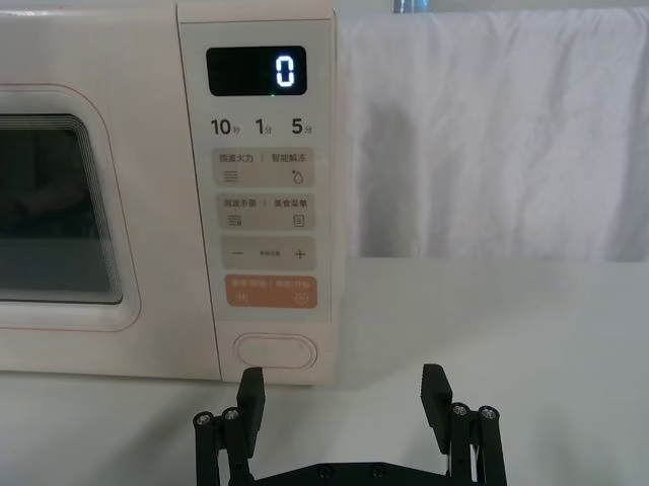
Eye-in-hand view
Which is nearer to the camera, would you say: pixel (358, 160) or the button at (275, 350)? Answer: The button at (275, 350).
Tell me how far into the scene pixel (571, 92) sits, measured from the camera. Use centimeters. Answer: 52.2 centimeters.
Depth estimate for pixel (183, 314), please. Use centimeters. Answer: 26.9 centimeters.
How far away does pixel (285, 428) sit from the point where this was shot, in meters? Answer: 0.265 meters.
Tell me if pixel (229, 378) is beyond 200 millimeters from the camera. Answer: Yes.
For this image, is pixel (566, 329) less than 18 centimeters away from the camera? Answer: No.
